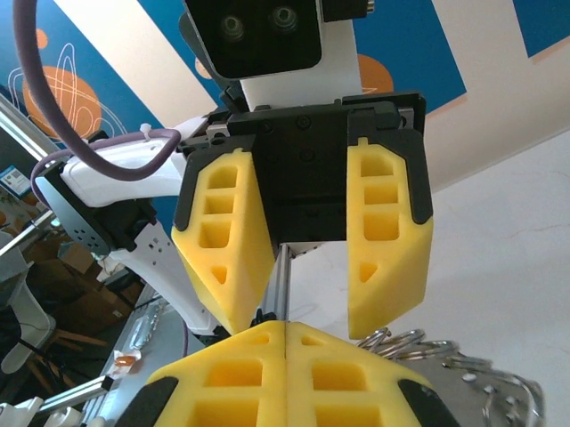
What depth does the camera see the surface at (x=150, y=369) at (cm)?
The camera is 80.8cm from the surface at (x=150, y=369).
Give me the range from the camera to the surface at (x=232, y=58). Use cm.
Approximately 13.0cm.
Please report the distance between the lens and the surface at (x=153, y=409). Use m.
It's roughly 0.054m from the lens.
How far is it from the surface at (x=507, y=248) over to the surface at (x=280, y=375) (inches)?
That's roughly 22.1in.
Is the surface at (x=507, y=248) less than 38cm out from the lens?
no
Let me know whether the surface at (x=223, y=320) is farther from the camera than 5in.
no
